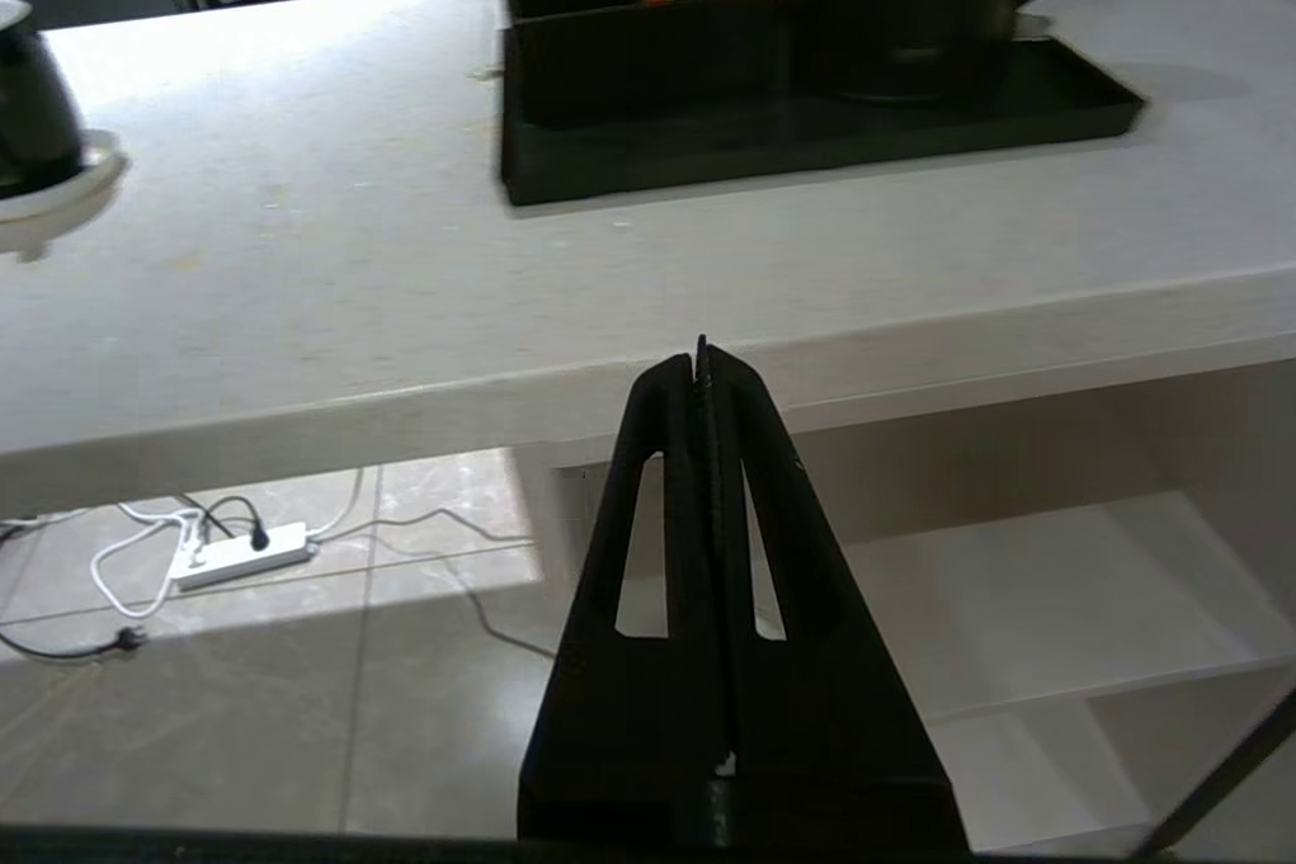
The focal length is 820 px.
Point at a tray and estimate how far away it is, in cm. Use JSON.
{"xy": [1057, 100], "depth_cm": 46.8}
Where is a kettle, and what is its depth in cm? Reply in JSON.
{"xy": [905, 18], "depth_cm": 45.8}
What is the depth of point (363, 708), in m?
1.152
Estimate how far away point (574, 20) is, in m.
0.470
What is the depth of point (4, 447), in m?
0.332
